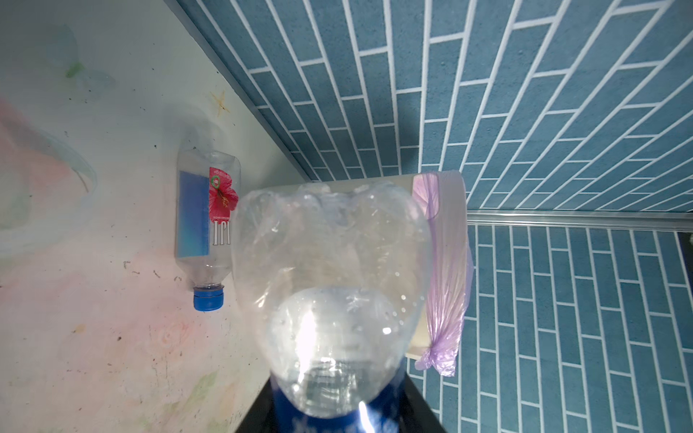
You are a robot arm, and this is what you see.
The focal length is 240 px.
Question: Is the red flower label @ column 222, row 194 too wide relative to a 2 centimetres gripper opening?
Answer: Yep

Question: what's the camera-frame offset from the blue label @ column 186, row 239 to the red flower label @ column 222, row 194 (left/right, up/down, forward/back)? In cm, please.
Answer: Right 3.6 centimetres; up 4.5 centimetres; forward 0.3 centimetres

